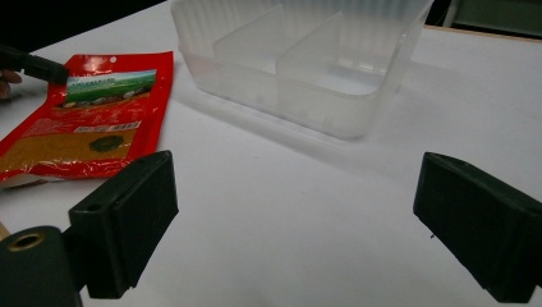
- ok so point (368, 242) and point (462, 104), which one is further away from the camera in this shot
= point (462, 104)
- ok so point (495, 101) and point (464, 243), which one is further away from the camera in this shot
= point (495, 101)
- ok so point (427, 28) and point (538, 198), which one is further away from the camera in this shot
= point (427, 28)
- Guess how far point (235, 59) is from the lens. (in cm) Number only.
= 30.2
- I'd like to know the distance between point (235, 59) and point (368, 242). (in cm) Number only.
= 22.6
